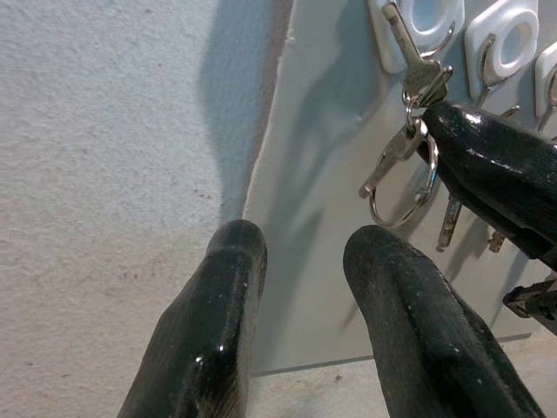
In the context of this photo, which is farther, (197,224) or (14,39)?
(197,224)

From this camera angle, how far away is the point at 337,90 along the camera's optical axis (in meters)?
0.163

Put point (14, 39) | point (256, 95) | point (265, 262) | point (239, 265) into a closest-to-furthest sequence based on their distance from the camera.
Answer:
1. point (239, 265)
2. point (265, 262)
3. point (14, 39)
4. point (256, 95)

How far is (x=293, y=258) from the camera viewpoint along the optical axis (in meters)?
0.193

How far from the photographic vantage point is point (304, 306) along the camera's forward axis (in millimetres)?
211

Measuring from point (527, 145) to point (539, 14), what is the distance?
0.423ft

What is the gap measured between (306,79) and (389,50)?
3.9 cm

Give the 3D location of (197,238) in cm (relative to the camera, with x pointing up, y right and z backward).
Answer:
(-1.4, -4.0, -16.8)

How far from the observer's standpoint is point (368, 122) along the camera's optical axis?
0.176 meters

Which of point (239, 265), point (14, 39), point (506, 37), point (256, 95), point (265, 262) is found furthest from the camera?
point (506, 37)

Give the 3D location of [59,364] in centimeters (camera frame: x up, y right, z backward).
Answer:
(-7.4, -10.5, -16.6)

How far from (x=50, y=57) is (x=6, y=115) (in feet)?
0.083

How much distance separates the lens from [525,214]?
0.117 m

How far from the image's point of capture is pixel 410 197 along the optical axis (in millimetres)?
207

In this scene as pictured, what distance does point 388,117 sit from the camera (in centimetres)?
17.9

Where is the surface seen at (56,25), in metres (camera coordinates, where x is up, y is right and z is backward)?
(0.062, -0.076, -0.118)

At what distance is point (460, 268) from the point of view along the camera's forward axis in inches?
9.97

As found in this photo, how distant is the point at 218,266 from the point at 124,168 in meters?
0.094

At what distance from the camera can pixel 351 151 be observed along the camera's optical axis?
0.179 m

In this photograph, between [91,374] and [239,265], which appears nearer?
[239,265]

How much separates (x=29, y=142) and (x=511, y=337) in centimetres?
39.7

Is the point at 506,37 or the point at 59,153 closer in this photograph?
the point at 59,153

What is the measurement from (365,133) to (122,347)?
16.3cm
